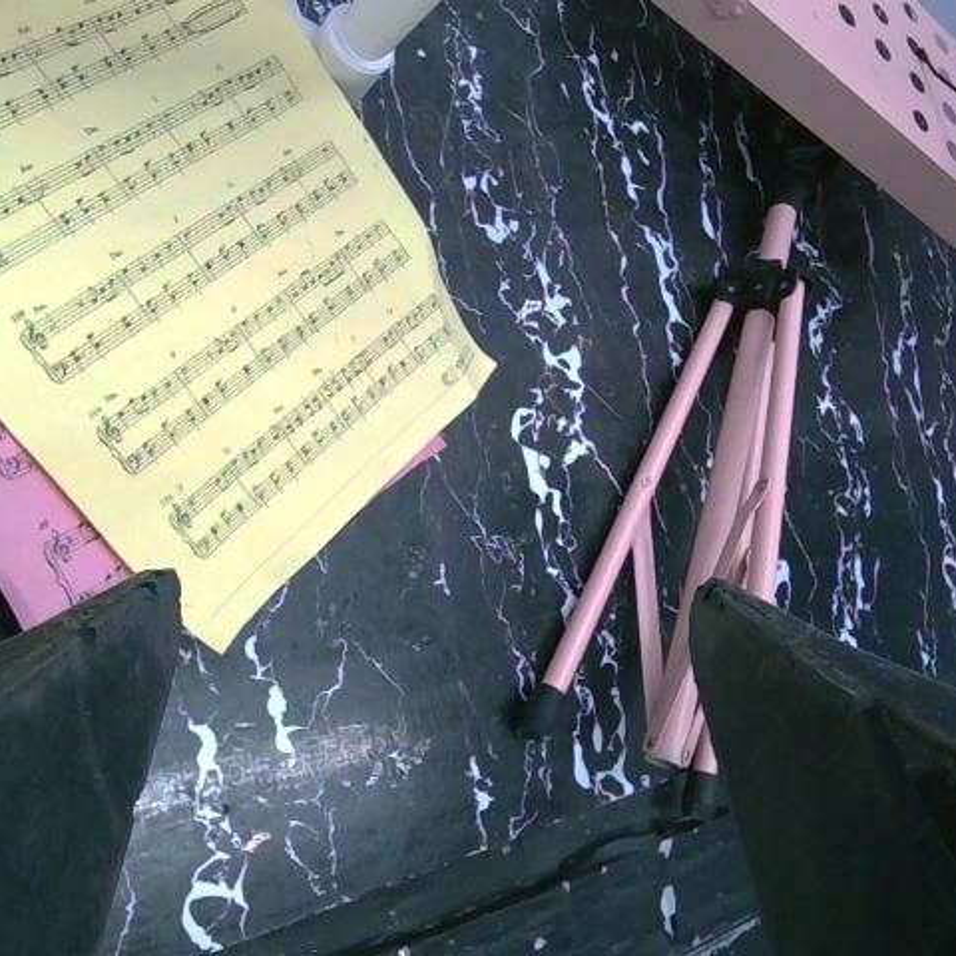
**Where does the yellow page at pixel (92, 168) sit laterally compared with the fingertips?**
130 millimeters left

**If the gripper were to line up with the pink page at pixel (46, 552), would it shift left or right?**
left

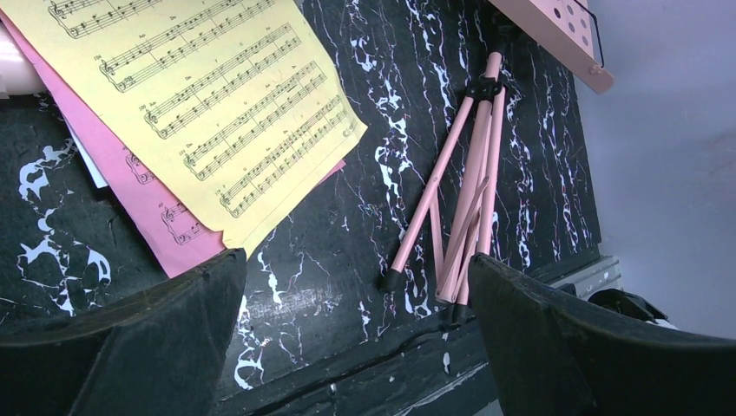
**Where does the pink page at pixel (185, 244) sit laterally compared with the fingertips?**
135 millimeters left

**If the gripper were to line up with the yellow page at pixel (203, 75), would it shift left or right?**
left

